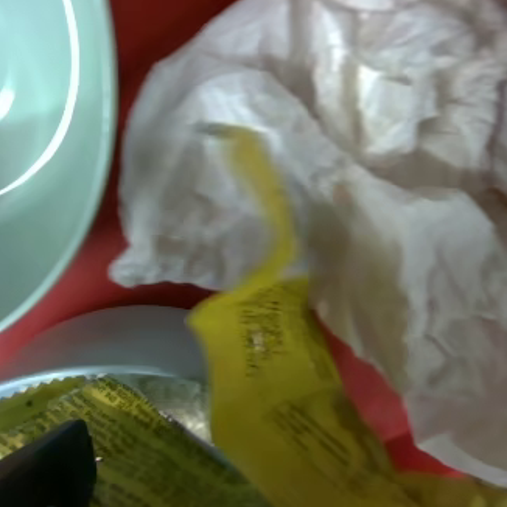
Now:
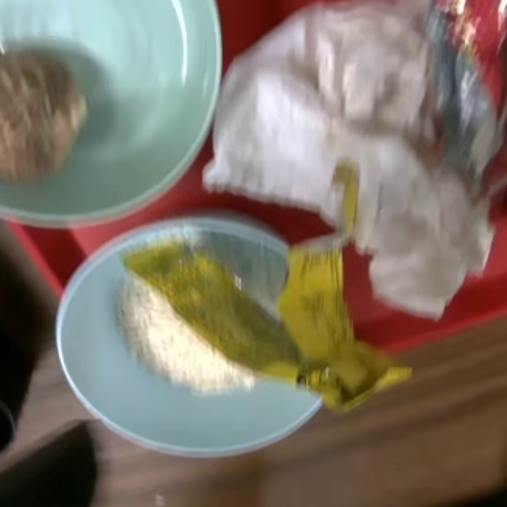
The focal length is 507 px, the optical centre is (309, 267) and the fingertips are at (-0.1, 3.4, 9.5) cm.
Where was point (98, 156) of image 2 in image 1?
out of view
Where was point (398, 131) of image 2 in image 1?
[453, 180]
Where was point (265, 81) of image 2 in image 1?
[217, 96]
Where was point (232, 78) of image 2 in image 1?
[155, 93]
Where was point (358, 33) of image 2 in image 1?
[392, 8]
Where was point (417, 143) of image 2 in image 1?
[488, 201]
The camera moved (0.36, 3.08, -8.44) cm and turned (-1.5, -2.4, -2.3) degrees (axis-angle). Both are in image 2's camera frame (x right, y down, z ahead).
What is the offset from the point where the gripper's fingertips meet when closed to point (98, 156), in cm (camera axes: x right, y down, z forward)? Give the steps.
Match in image 1: out of view, so can't triangulate
Depth ≈ 21.1 cm
Right of the camera = (x − centre x) × depth ÷ focal length = (98 − 309) × 21.1 ÷ 507 = -8.8 cm
Down from the camera = (y − centre y) × depth ÷ focal length = (156 − 267) × 21.1 ÷ 507 = -4.6 cm
Offset = (right, down, depth) − fingertips = (-8.8, -4.6, 21.1) − (-0.1, 3.4, 9.5) = (-8.7, -8.0, 11.6) cm
Between the fingers? no
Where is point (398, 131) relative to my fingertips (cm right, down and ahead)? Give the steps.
Match in image 1: (453, 180)
Lens distortion: small
Corrected for the turn = (453, 180) rotated by (1.5, 2.4, 2.3) degrees = (481, 171)
Shift in x = 481 − 398 = 83 px
Pixels from centre = 481 − 309 = 172 px
Depth = (focal length × move right − pixels from centre × move ahead) ÷ shift = (507 × 0.36 − 172 × (-8.44)) ÷ 83 = (182.52 − (-1451.68)) ÷ 83 = 1634.2 ÷ 83 = 19.7 cm
Right of the camera = (x − centre x) × depth ÷ focal length = (398 − 309) × 19.7 ÷ 507 = 3.5 cm
Down from the camera = (y − centre y) × depth ÷ focal length = (131 − 267) × 19.7 ÷ 507 = -5.3 cm
Offset = (right, down, depth) − fingertips = (3.5, -5.3, 19.7) − (-0.1, 3.4, 9.5) = (3.6, -8.7, 10.2) cm
Between the fingers? no
